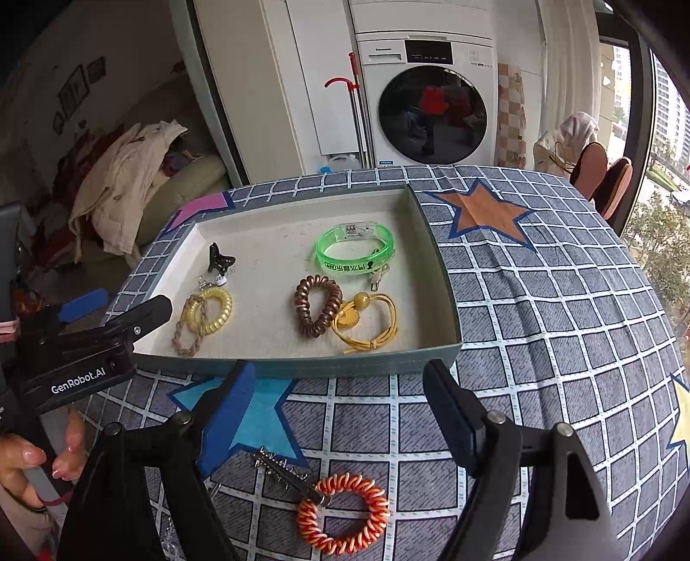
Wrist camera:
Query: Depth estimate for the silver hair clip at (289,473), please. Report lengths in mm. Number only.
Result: 136
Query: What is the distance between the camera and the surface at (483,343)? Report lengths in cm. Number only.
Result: 18.0
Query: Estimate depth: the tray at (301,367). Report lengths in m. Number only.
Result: 0.167
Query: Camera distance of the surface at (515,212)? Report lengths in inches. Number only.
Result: 10.9
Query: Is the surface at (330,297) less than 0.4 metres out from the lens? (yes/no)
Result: Yes.
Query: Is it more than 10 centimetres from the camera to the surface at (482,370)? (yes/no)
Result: Yes.
